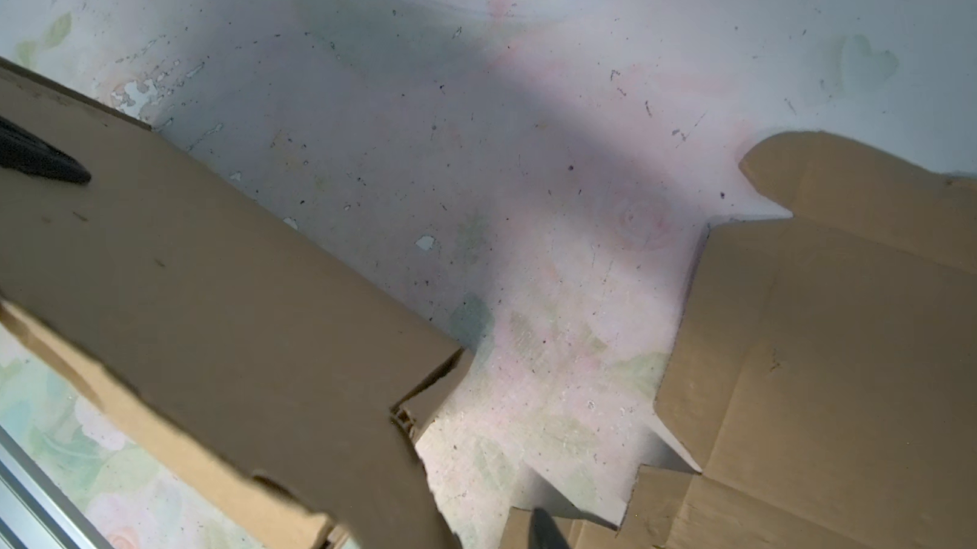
### For alignment with the brown cardboard box at (842, 403), is a rightward move of the end effector required?
Yes.

### Estimate how much forward motion is left before the fingertips draw even with the brown cardboard box at (842, 403). Answer in millimetres. A rough figure will do.
Still 130mm.

